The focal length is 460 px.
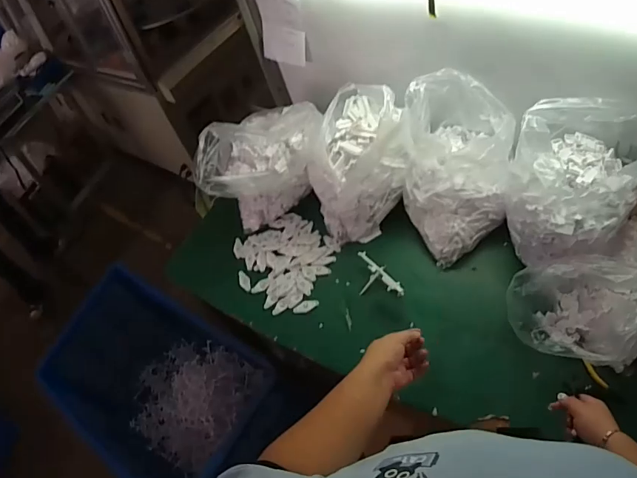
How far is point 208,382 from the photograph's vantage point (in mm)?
1415

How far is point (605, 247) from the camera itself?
72.1 cm

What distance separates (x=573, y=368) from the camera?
2.416 feet

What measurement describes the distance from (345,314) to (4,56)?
292.4cm

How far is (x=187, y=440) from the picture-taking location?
4.981 ft

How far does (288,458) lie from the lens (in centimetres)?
49.3

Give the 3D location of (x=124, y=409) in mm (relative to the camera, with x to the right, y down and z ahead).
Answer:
(-828, 755, 1729)

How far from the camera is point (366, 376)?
0.57 meters

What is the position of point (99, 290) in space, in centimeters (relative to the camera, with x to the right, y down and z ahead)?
(-86.8, 23.0, 165.8)

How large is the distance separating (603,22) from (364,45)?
0.52 meters

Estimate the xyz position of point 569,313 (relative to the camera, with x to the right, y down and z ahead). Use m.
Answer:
(0.459, 0.155, 0.749)

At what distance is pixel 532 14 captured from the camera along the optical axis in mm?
702

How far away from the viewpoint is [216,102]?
77.97 inches

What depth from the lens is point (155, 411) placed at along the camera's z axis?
5.689 feet

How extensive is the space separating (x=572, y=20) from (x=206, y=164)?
81.1 cm
